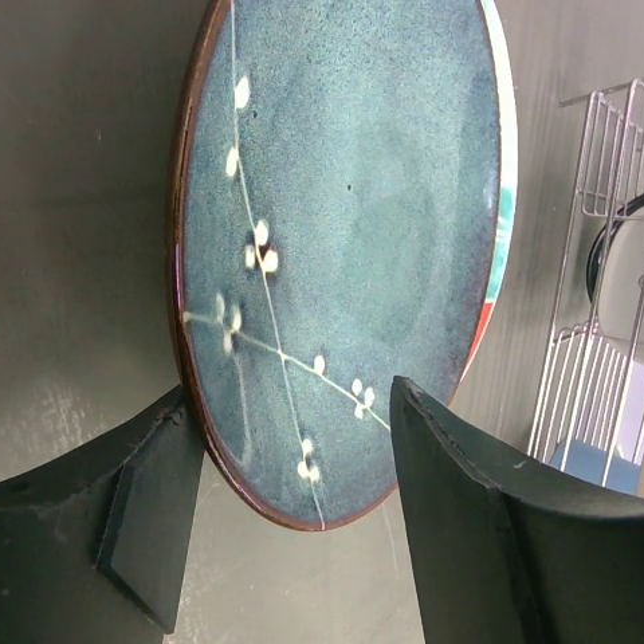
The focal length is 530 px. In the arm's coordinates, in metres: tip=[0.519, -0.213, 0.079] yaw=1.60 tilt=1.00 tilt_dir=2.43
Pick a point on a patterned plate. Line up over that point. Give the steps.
Patterned plate: pixel (345, 177)
Spot straight below the gripper: (252, 376)
Error right in the image: about 0.055 m
Error up in the image: about 0.063 m
Image right, in the arm's axes = (cos(yaw), sin(yaw)) = (cos(1.60), sin(1.60)) = (-0.029, 1.000)
Image up, in the arm's axes = (-sin(yaw), cos(yaw)) = (-1.000, -0.029)
Move = error right * image right + error up * image up = 0.055 * (-0.029, 1.000) + 0.063 * (-1.000, -0.029) = (-0.065, 0.053) m
Target = tip + move = (0.519, -0.213) + (-0.065, 0.053) = (0.454, -0.160) m
Length of the move = sqrt((-0.065)^2 + 0.053^2) = 0.084 m
Lined up before moving (within 0.02 m)? 0.084 >= 0.02, so no
